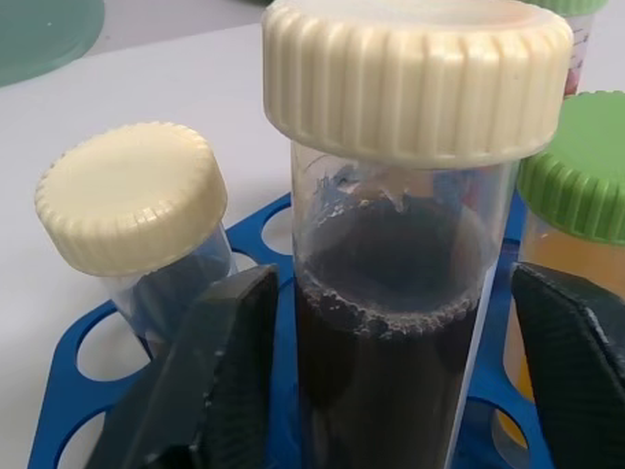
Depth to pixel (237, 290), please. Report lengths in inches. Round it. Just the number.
4

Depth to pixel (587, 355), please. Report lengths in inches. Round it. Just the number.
3

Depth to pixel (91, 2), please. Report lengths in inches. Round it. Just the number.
20

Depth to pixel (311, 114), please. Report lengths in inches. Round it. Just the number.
2

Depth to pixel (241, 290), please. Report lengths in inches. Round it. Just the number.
4

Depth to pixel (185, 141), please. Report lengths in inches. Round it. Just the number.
4

